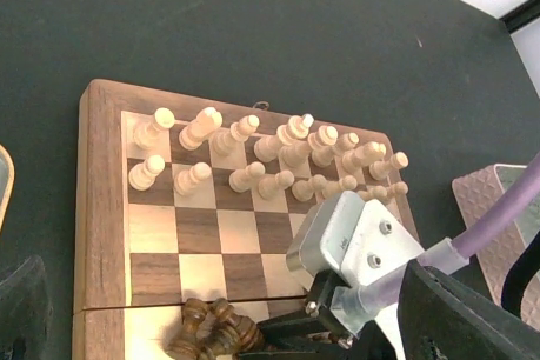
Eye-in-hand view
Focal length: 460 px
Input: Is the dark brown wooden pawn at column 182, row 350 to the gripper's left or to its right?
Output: My answer: left.
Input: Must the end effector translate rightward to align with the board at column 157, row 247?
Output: No
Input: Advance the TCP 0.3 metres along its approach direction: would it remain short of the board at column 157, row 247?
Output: No
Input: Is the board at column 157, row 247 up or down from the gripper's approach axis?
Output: Shift down.
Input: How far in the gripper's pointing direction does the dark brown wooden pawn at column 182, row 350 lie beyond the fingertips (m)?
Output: Roughly 0.10 metres.
